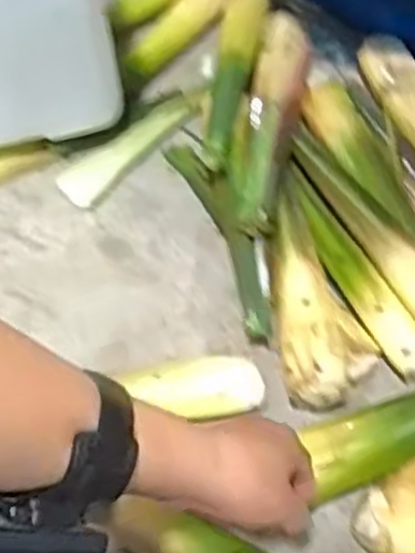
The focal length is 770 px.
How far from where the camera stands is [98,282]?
77.7 cm

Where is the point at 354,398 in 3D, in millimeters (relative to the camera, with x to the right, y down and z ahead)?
(137, 113, 717)

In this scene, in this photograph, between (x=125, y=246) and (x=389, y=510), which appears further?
(x=125, y=246)

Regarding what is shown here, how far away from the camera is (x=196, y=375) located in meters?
0.69

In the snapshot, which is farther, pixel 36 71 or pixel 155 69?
pixel 155 69

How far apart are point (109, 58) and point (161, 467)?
1.480 ft

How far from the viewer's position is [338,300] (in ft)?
2.37

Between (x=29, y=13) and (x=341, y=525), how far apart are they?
0.52 meters

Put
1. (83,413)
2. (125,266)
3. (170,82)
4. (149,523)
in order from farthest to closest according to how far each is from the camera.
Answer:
1. (170,82)
2. (125,266)
3. (149,523)
4. (83,413)

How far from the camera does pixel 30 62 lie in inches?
27.34

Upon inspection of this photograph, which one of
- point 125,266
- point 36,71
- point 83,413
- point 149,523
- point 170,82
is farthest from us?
point 170,82

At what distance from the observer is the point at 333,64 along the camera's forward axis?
0.90 meters

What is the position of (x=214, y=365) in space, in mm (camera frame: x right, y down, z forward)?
(7, 79, 696)

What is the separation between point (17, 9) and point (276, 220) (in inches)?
11.69

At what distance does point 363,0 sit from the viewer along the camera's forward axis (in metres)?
0.87

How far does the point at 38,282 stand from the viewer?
0.78 m

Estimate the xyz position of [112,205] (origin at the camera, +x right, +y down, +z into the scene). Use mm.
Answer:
(-100, -76, 816)

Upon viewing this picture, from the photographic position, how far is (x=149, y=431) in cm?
39.9

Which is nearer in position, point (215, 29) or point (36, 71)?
point (36, 71)

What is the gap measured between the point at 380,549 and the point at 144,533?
0.19 m

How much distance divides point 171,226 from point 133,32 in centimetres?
26.1

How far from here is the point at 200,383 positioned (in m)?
0.69

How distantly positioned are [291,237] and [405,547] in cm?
28.6
